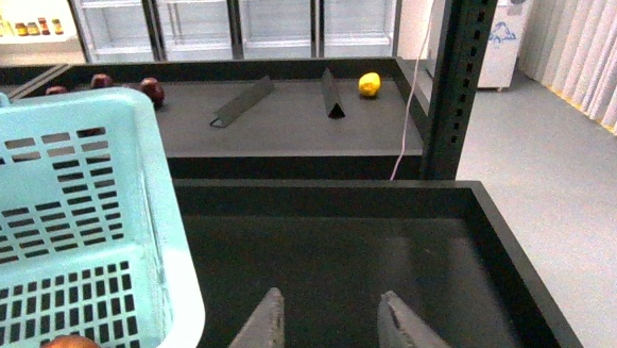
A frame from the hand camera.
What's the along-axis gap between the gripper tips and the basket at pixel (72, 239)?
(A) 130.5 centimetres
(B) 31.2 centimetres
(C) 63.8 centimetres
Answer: (B)
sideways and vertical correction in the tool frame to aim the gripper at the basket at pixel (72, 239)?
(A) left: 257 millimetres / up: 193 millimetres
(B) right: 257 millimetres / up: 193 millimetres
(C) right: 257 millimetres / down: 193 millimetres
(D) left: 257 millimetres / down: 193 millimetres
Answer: (D)
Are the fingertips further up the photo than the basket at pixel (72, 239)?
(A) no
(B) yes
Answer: (A)
